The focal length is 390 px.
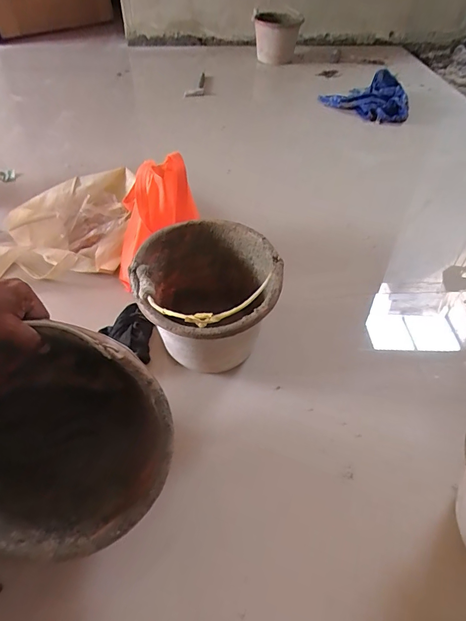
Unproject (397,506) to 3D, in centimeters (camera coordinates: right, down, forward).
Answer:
(24.9, 29.7, 59.9)

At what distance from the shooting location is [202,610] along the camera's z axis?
20.85 inches

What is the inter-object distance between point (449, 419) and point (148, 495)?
1.594 ft

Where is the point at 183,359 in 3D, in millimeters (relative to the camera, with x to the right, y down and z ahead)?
(-91, 89, 721)

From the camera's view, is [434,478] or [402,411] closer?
[434,478]

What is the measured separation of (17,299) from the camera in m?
0.44

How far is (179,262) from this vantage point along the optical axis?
804 millimetres

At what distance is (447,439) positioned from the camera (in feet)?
2.07

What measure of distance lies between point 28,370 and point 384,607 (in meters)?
0.60

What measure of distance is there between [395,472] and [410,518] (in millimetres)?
68

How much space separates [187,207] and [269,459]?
1.737 ft

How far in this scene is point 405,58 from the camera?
2270 millimetres

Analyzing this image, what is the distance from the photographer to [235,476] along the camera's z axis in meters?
0.64

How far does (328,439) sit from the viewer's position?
2.220ft

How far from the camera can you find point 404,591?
534 millimetres

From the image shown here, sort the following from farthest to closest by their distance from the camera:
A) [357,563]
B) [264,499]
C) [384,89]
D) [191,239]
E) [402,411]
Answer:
[384,89] > [191,239] > [402,411] > [264,499] > [357,563]

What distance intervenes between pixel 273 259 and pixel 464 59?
2.37m

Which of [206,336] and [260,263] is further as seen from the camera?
[260,263]

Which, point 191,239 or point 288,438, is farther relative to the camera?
point 191,239

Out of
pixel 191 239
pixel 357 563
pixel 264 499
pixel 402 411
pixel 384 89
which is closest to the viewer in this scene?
pixel 357 563

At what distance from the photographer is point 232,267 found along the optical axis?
0.80 metres

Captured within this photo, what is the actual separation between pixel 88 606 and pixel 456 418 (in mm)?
609

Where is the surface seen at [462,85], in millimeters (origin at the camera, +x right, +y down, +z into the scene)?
(1273, -1248, 2141)
